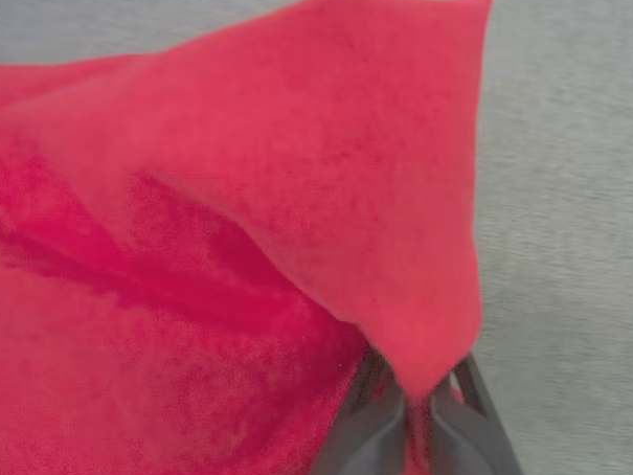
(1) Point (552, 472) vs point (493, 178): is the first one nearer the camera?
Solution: Yes
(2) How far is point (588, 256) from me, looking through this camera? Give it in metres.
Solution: 0.18 metres
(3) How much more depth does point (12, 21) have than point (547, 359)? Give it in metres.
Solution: 0.03 metres
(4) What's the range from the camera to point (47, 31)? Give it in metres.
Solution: 0.20 metres
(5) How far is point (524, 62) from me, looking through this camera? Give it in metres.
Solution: 0.20 metres
